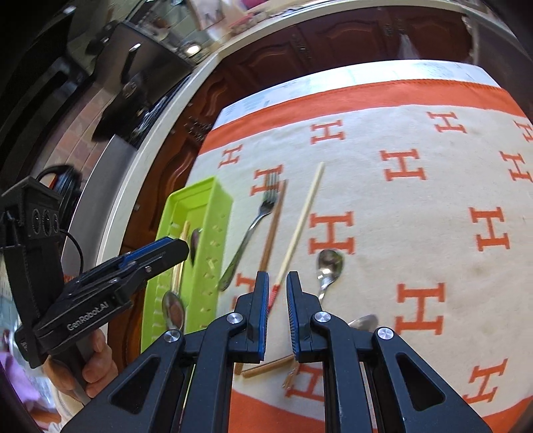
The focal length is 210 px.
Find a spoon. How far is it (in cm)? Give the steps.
Position in the image: (328, 267)
Edges: (316, 273), (341, 273)
Size in the image = 341 - 316 = 25 px
True size ≈ 2.4 cm
Distance = focal length · true size / size in the image = 210 · 2.4 / 25 = 20.2 cm
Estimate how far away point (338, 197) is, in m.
0.213
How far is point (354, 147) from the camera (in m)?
0.225
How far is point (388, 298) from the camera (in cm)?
15.2
